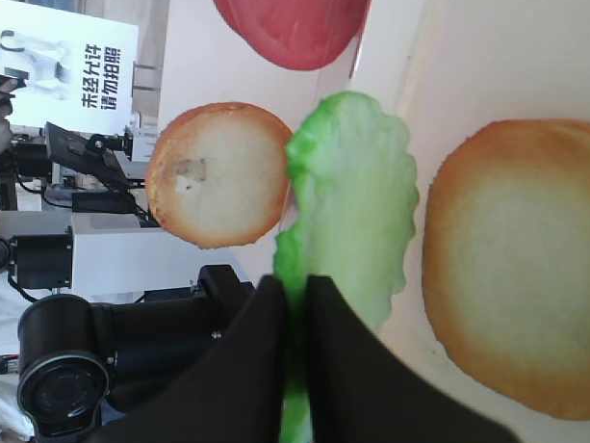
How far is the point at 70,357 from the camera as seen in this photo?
14.00 inches

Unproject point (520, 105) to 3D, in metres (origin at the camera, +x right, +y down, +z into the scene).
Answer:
(0.082, -0.042, 0.170)

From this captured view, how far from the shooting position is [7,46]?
6.885ft

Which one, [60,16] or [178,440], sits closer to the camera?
[178,440]

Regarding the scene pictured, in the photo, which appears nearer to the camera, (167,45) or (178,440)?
(178,440)

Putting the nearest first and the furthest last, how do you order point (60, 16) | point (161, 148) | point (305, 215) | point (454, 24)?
point (305, 215)
point (454, 24)
point (161, 148)
point (60, 16)

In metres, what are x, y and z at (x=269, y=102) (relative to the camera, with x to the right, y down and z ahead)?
(-0.020, -0.090, 0.354)

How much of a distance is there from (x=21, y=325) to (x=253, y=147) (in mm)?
274

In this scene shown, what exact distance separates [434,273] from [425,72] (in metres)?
0.090

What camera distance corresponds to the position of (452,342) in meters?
0.182

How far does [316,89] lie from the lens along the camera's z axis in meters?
0.296

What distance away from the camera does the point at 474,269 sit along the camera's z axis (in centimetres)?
17.4

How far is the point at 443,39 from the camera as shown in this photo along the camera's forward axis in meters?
0.201

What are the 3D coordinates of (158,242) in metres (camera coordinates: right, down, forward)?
(-0.263, 0.040, 0.909)

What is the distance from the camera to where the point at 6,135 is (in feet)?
4.304

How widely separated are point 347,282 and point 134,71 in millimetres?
2545

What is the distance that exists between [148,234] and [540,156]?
0.826 m

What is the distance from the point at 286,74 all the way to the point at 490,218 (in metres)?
0.207

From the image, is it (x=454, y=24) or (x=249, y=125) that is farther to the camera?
(x=249, y=125)

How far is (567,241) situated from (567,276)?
0.011 meters

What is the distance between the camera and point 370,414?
6.1 cm

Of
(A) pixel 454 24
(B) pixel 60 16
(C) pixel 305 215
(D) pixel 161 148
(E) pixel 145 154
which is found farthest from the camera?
(B) pixel 60 16

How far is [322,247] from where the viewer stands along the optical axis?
0.433 ft
